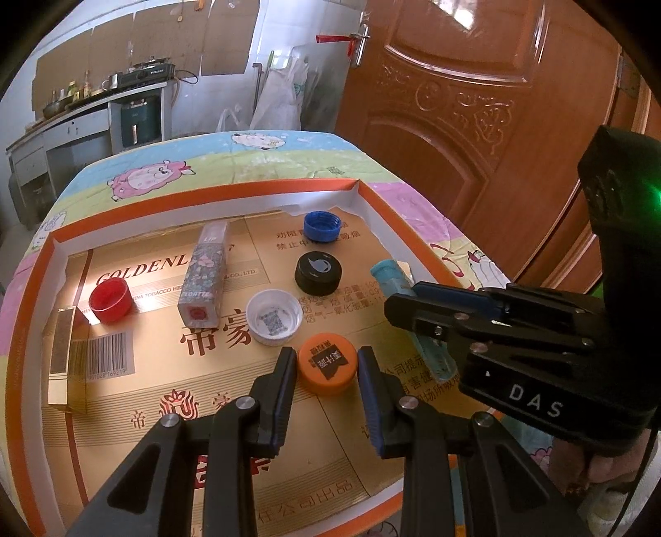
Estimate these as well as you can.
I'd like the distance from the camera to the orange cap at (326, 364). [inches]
About 4.5in.
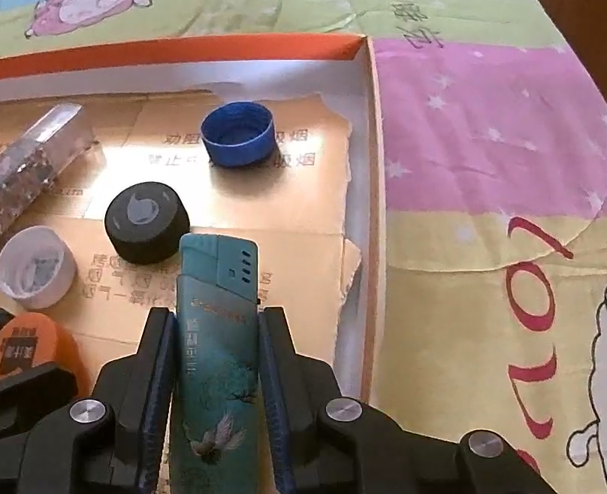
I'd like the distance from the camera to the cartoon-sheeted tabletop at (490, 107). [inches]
About 8.3in.
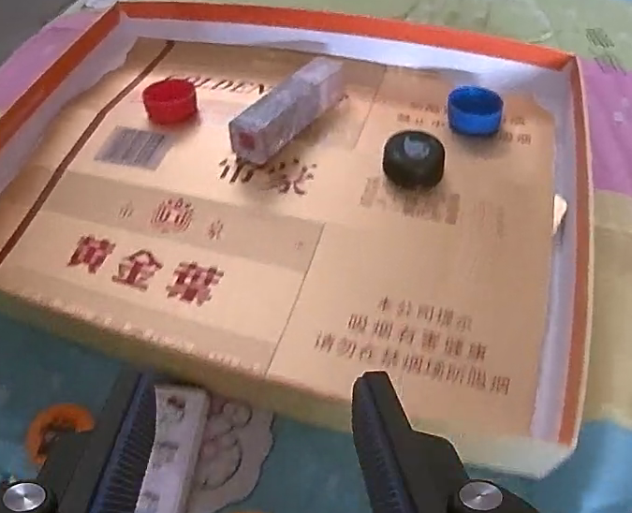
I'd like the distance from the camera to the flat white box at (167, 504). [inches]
About 7.0in.
